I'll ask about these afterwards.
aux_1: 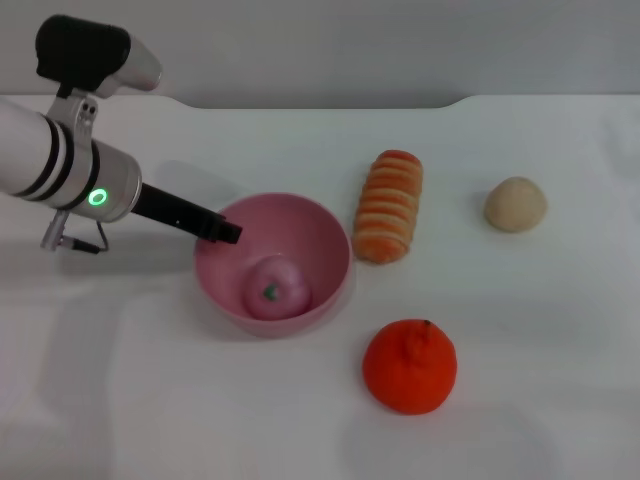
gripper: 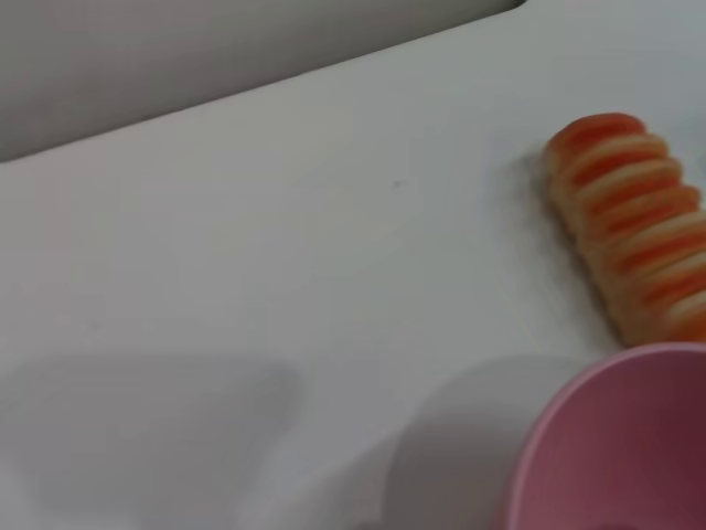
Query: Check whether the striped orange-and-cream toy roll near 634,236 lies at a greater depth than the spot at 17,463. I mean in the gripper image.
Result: Yes.
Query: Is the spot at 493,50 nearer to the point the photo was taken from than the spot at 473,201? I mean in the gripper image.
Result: No.
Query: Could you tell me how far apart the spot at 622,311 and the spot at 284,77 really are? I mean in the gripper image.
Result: Approx. 8 in.
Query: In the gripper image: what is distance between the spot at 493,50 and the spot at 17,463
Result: Approx. 12 in.
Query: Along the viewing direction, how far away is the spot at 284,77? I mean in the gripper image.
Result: Approx. 15 in.
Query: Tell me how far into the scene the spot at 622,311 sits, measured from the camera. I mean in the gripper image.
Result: Approx. 11 in.
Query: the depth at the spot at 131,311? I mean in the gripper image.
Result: Approx. 10 in.
